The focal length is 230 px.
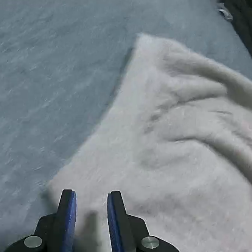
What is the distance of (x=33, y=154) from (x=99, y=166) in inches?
2.34

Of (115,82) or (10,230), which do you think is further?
(115,82)

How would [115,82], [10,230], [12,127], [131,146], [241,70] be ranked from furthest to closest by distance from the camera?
[241,70]
[115,82]
[131,146]
[12,127]
[10,230]

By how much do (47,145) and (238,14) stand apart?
816mm

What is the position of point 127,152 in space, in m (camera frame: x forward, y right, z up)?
(0.226, 0.001, -0.025)

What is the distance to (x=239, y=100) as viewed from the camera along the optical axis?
1.186 ft

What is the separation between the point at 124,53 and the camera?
323 millimetres

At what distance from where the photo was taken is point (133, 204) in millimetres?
197

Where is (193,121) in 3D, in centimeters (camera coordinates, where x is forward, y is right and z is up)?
(28.8, 8.6, 0.6)

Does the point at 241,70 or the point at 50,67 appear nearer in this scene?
the point at 50,67

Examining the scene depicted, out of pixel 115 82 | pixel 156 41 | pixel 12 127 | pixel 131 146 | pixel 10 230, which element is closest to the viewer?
pixel 10 230

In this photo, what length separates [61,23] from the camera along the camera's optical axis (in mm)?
299

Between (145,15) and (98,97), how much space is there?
0.862 ft

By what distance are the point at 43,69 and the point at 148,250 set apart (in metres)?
0.220

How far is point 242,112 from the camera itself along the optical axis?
35.5cm

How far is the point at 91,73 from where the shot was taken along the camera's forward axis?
0.270 meters

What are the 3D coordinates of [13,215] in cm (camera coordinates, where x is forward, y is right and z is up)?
(15.3, -8.4, -6.8)

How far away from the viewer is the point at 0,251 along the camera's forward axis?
0.133 m

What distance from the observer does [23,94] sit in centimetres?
21.1

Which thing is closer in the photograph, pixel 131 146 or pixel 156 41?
pixel 131 146

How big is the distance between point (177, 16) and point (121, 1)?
6.10 inches

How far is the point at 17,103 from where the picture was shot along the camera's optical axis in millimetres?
203
